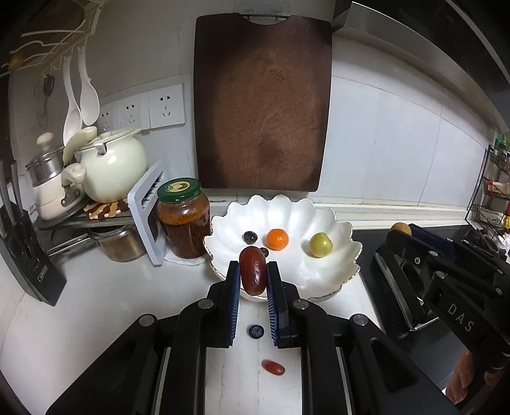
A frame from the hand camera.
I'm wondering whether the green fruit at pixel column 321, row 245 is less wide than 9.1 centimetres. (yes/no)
yes

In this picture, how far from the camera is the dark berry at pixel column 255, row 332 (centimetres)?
24.6

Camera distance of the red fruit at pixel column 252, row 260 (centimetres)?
11.9

